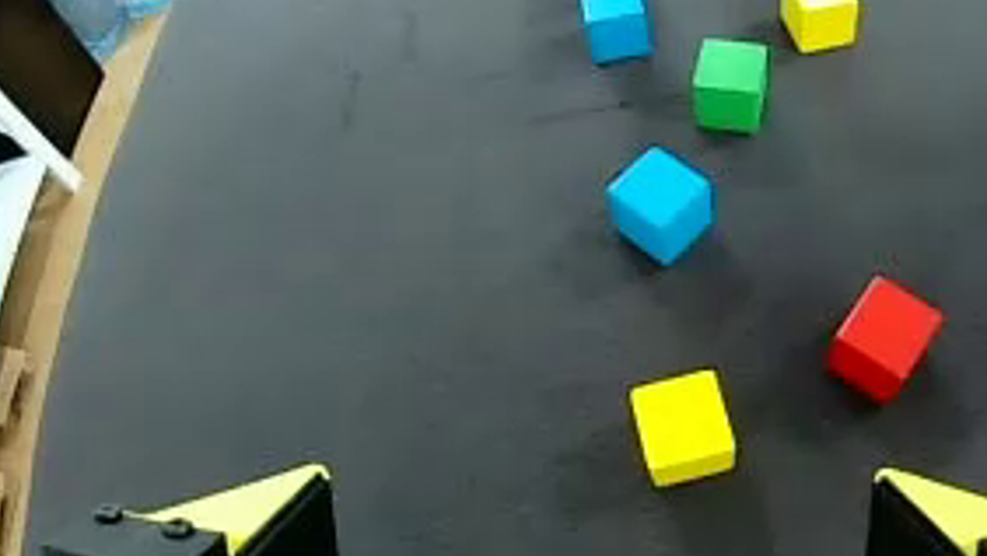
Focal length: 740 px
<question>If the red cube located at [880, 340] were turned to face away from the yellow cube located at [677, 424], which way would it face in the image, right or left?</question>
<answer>right</answer>
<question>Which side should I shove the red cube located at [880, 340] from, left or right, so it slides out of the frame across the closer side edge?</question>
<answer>left</answer>
